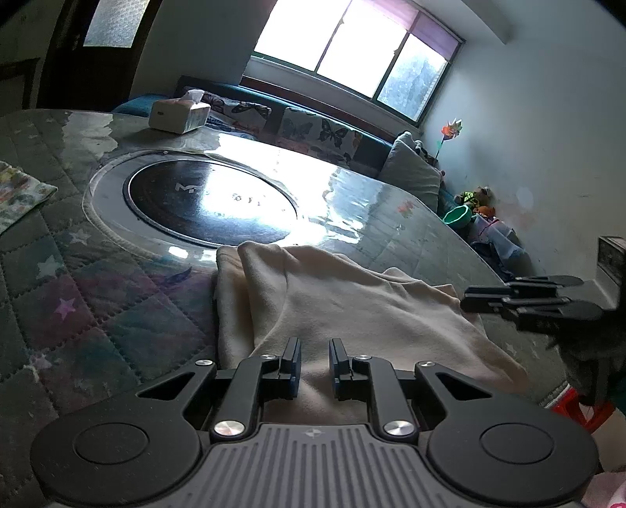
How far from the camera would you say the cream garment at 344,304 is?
0.21 meters
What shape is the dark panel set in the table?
Round
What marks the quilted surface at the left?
It has stars on it and stitched lines forming diamonds.
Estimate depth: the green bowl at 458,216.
2.11 meters
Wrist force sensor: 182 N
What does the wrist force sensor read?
182 N
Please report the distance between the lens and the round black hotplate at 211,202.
0.32 meters
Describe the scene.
A black gripper faces a folded piece of fabric on a table with a clear, shiny cover, and another gripper is at the right. Behind the table are a seat with cushions, a window, and a pile of toys and other items in the corner.
